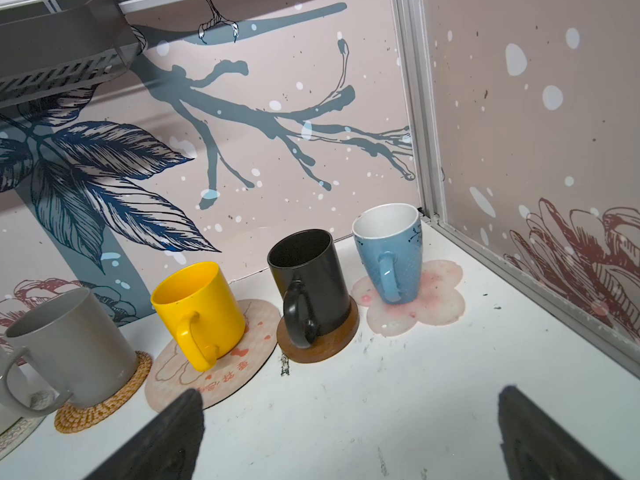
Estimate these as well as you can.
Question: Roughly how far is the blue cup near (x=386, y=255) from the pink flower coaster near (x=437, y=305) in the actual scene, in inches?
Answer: 3.9 in

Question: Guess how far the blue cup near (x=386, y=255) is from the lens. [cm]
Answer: 31.7 cm

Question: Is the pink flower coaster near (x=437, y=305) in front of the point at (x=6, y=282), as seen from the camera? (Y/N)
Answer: Y

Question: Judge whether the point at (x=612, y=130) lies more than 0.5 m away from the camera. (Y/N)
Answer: N

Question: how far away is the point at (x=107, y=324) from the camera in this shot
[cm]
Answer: 40.0 cm

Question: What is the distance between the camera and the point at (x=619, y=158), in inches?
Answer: 9.1 in

